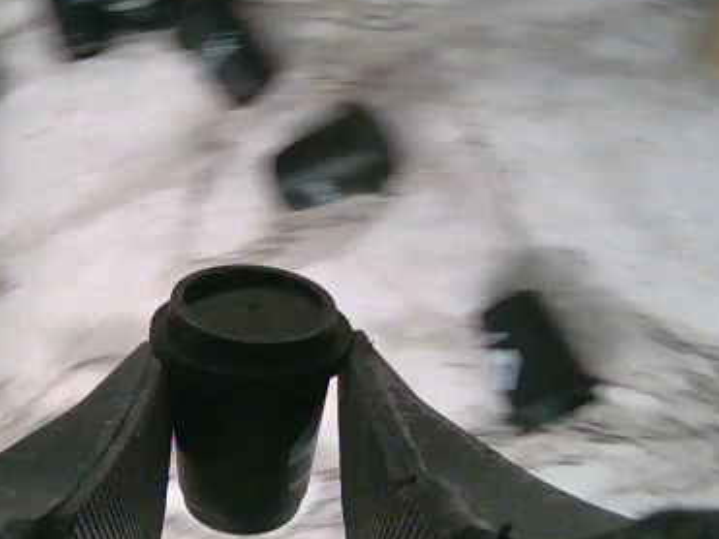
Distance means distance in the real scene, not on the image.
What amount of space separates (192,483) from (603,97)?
208mm

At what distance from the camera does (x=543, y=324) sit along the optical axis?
0.256m

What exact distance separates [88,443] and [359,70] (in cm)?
23.4

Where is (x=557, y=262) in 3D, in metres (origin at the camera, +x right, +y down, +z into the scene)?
(0.069, -0.002, 0.281)

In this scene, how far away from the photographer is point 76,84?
0.325m

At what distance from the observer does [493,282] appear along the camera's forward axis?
0.934ft

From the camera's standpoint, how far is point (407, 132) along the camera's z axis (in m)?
0.294

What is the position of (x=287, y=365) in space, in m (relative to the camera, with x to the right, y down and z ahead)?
(-0.012, 0.016, 0.126)

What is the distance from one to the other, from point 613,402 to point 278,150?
0.148 metres

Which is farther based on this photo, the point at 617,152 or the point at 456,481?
the point at 617,152

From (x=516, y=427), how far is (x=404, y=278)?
69 mm

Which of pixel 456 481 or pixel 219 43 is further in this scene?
pixel 219 43

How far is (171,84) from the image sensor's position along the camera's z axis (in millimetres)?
315

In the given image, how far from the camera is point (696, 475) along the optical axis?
0.268m

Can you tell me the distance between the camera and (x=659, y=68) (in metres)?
0.277

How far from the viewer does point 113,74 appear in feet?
1.054

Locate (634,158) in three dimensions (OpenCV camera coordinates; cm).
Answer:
(9.5, -3.9, 27.7)

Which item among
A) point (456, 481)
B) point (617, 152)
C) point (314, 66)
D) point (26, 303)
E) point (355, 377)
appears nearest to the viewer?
point (456, 481)

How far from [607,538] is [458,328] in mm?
247

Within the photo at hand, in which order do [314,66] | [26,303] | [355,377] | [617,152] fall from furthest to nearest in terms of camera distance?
[26,303]
[314,66]
[617,152]
[355,377]

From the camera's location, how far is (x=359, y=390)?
11.5 cm

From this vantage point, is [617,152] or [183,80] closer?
[617,152]

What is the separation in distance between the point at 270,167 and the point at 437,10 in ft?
0.287
